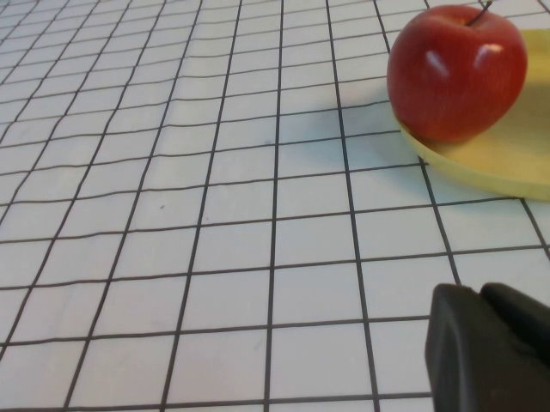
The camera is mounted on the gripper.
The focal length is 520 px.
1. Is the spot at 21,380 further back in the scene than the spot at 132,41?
No
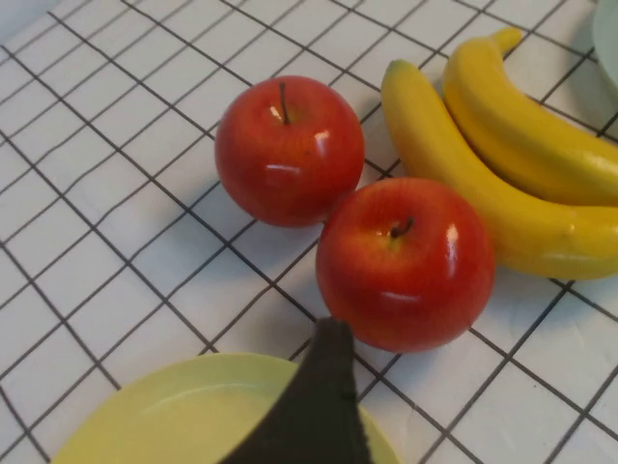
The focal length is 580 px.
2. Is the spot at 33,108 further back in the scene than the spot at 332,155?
Yes
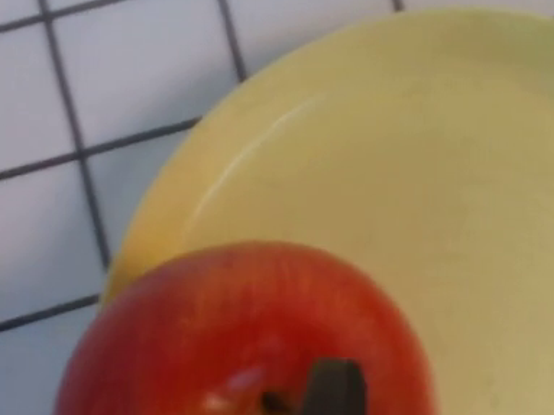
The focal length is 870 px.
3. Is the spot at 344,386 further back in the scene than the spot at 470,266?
No
